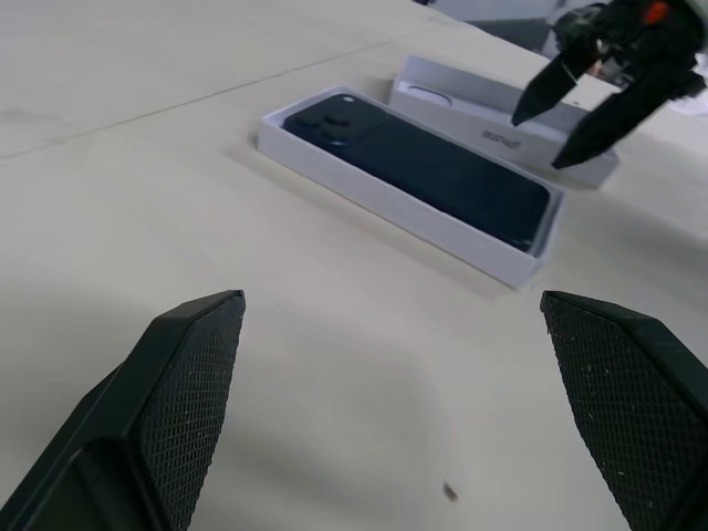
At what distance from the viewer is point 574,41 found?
0.30 m

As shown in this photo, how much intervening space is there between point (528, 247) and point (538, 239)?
1.4cm

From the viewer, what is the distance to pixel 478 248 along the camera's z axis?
0.23 metres

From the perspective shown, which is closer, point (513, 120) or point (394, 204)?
point (394, 204)

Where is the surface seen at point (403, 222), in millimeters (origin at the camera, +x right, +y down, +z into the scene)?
(27, -25, 247)

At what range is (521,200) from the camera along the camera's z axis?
0.26 metres

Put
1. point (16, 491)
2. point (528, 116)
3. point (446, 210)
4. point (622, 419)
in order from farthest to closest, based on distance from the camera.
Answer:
point (528, 116) → point (446, 210) → point (622, 419) → point (16, 491)

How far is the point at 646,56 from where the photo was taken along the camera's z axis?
0.27m

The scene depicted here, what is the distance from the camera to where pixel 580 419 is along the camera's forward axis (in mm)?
86

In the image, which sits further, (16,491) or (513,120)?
(513,120)

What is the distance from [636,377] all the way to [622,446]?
0.042 ft

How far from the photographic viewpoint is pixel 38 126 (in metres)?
0.24

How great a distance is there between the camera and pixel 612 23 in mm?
281

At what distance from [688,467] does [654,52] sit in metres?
0.30

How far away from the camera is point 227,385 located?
0.09 m

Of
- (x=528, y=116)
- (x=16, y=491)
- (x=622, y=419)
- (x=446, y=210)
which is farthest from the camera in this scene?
(x=528, y=116)

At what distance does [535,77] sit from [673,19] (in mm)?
89

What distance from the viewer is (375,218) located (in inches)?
9.96

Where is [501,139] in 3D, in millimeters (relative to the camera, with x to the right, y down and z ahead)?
(119, -103, 352)

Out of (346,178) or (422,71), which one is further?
(422,71)

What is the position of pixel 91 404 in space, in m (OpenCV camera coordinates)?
(-0.037, 0.019, 0.060)

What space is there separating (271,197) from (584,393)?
195 mm
